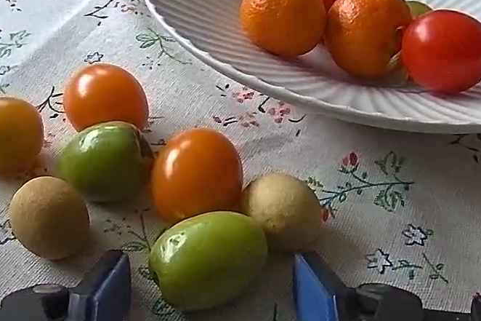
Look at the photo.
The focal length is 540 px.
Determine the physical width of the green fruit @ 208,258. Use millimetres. 33 mm.
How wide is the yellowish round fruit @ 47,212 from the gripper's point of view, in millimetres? 27 mm.
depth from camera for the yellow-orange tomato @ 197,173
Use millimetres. 167 mm.
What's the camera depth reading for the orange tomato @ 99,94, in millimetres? 196 mm.
